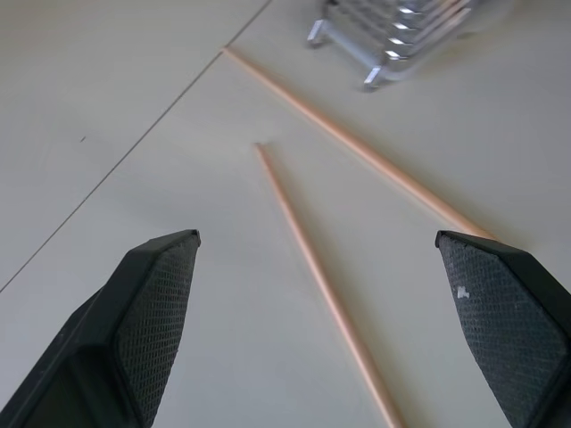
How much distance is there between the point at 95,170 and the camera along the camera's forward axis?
0.763 feet

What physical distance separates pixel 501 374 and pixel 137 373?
0.073m

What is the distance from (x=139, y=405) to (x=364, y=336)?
0.443 ft

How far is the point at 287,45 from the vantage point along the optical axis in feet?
0.846

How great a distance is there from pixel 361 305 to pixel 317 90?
0.145 m

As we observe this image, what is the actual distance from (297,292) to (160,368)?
121 millimetres

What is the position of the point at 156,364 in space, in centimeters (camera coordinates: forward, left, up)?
(7.1, 2.6, -3.0)

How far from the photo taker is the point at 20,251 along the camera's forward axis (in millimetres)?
216

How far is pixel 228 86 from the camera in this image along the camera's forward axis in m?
0.250

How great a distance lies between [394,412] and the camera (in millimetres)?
163

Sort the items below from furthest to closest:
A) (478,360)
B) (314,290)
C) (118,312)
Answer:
(314,290) > (478,360) > (118,312)

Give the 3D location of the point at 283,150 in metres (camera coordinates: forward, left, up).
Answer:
(0.225, 0.001, 0.042)

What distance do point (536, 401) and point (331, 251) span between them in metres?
0.137

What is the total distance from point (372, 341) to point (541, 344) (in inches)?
4.83

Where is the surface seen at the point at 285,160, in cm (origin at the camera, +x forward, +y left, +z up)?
(22.2, 0.0, 3.6)

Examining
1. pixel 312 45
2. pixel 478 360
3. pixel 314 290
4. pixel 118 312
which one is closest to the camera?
pixel 118 312

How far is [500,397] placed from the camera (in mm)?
74

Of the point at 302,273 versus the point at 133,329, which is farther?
the point at 302,273

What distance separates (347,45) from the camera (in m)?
0.230

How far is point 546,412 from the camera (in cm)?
6.1

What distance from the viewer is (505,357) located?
0.072 meters

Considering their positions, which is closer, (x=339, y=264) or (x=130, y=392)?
(x=130, y=392)

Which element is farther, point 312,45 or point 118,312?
point 312,45
